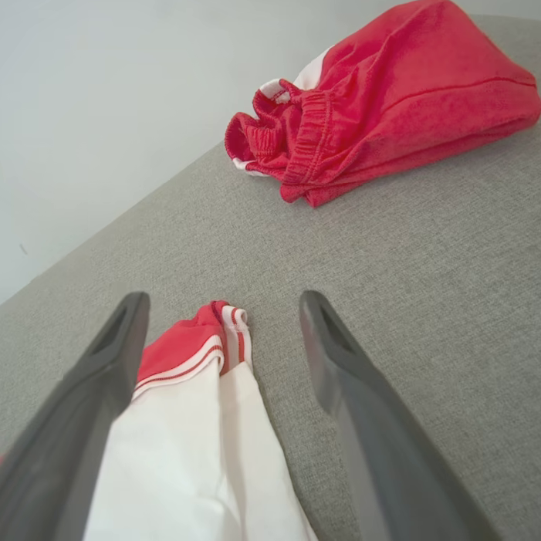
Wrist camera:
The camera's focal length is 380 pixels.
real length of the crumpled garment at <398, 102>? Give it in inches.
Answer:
7.2 inches
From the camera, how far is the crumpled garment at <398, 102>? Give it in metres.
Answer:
0.203 metres
